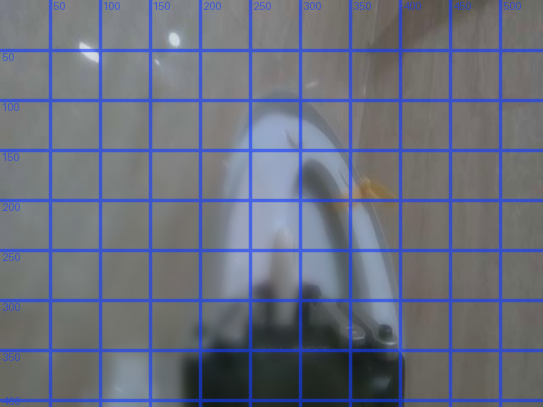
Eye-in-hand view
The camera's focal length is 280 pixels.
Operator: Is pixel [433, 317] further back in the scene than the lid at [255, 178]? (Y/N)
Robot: Y
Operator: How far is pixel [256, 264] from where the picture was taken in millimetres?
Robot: about 303 millimetres
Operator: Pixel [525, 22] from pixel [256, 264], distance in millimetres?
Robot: about 917 millimetres
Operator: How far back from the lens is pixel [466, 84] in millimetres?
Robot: about 794 millimetres
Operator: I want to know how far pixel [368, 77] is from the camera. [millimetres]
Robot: about 1072 millimetres
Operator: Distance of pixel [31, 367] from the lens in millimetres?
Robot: about 442 millimetres
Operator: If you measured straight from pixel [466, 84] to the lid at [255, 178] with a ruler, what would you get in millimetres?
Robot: about 784 millimetres
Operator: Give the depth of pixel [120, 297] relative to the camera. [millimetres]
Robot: about 515 millimetres
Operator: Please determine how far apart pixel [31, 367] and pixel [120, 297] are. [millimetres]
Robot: about 143 millimetres
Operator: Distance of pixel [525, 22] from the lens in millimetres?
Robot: about 728 millimetres
